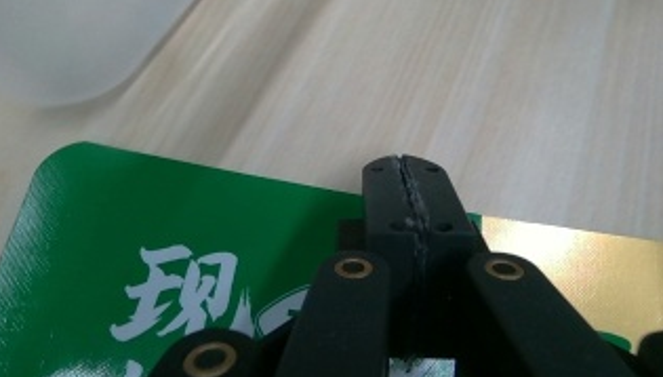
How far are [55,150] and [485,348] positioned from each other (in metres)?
0.105

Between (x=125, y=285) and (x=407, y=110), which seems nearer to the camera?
(x=125, y=285)

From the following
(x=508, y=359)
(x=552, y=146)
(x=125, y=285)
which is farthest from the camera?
(x=552, y=146)

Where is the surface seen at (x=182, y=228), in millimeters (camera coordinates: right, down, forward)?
(-34, 9, 108)

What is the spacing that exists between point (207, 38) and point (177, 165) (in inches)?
1.49

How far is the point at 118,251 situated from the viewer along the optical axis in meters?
0.106

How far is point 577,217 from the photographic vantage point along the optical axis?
11.8 centimetres

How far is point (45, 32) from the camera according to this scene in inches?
3.29

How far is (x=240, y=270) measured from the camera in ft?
0.349

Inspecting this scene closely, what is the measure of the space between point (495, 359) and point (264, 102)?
0.086 m

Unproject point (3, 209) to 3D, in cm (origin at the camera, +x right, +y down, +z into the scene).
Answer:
(-7.4, 0.5, 10.8)

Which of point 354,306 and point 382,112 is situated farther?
point 382,112

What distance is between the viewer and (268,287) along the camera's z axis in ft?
0.346

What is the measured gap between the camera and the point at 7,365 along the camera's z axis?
3.83 inches

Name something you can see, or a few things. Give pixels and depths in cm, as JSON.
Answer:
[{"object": "packet", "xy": [125, 270], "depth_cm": 10.4}]

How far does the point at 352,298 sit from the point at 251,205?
0.170ft

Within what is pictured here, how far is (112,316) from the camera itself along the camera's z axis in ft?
0.332

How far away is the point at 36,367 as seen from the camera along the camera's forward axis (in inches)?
3.84
